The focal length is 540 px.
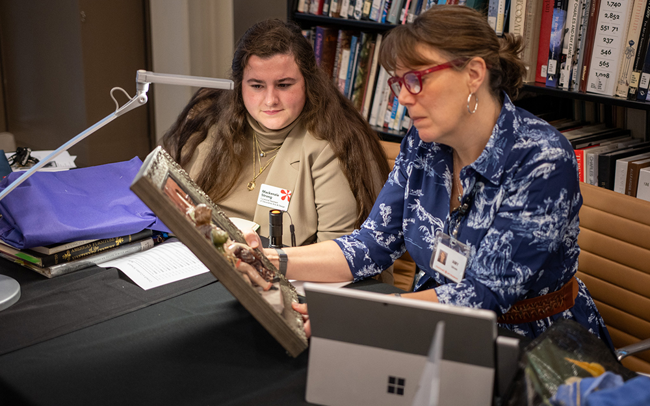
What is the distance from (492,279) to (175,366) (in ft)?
2.36

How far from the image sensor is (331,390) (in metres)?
0.98

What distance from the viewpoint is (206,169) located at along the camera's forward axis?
2.11m

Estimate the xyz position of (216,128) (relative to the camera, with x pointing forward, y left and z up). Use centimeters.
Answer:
(225, 45, 31)

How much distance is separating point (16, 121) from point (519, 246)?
3.17m

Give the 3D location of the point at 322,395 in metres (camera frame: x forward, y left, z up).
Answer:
(0.98, 0.01, -0.35)

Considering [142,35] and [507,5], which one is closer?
[507,5]

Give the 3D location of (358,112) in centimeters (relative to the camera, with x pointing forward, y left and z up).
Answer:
(221, -14, 37)

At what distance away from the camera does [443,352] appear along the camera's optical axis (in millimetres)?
867

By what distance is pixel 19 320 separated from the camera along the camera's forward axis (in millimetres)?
1227

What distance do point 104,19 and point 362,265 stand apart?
8.65ft

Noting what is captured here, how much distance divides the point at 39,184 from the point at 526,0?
1910 millimetres

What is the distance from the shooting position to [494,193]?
51.6 inches

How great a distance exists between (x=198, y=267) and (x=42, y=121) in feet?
7.84

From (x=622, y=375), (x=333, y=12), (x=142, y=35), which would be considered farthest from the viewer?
(x=142, y=35)

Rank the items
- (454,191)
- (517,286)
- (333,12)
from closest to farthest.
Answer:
(517,286) < (454,191) < (333,12)

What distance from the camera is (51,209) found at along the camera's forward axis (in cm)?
154

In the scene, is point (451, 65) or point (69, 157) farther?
point (69, 157)

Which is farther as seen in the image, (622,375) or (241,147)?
(241,147)

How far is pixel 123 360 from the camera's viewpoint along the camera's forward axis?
109 cm

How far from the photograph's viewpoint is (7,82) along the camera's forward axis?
10.5ft

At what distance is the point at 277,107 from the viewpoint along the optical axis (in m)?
2.03

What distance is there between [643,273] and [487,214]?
68 centimetres
